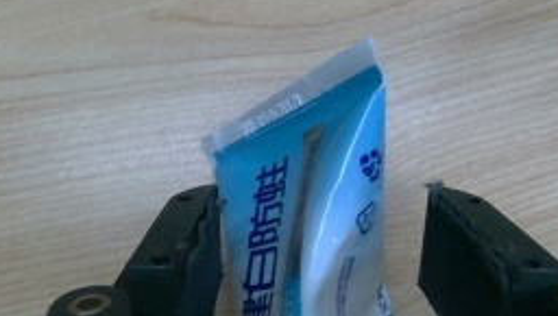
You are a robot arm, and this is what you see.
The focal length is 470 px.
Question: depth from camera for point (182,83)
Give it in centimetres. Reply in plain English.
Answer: The estimated depth of point (182,83) from the camera is 14.1 centimetres.

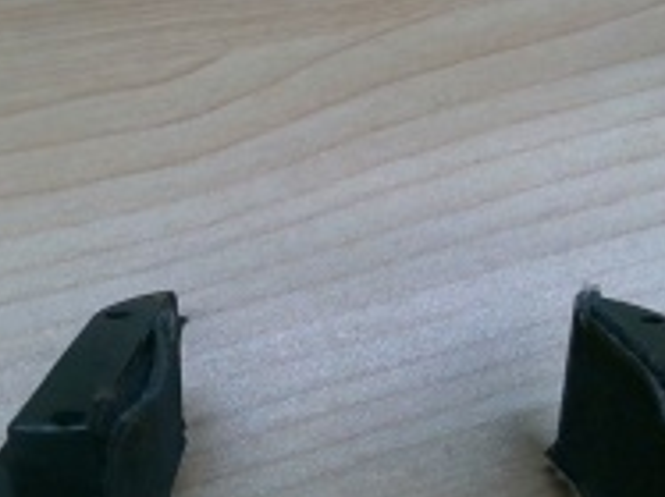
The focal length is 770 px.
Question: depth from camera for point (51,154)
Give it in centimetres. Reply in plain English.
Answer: The estimated depth of point (51,154) from the camera is 13.1 centimetres.

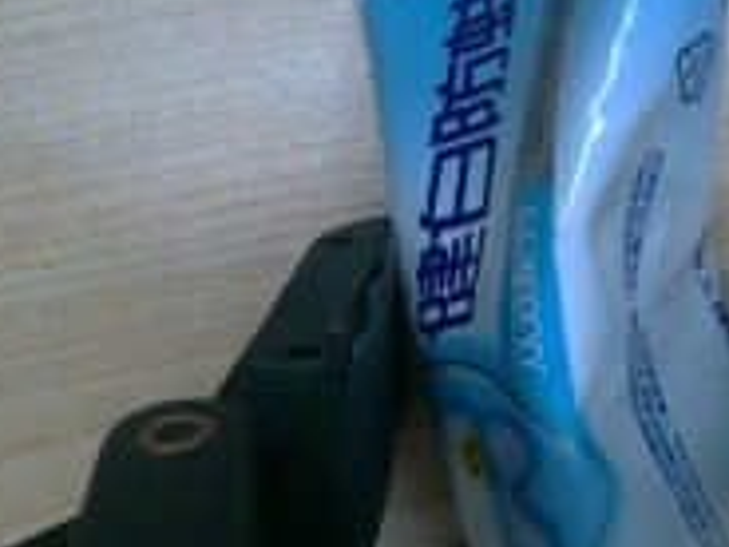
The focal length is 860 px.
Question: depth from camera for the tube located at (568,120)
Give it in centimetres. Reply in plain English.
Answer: The estimated depth of the tube located at (568,120) from the camera is 7.1 centimetres.

